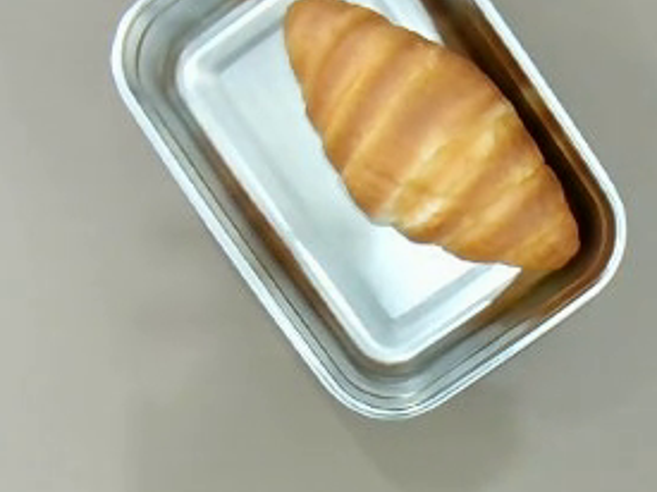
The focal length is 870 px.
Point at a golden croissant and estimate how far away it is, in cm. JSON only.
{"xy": [428, 144], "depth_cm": 31.0}
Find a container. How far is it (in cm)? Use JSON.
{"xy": [395, 323], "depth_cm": 36.5}
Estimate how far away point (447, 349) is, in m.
0.37
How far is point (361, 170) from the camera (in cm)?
31.9
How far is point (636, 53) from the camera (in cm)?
35.6
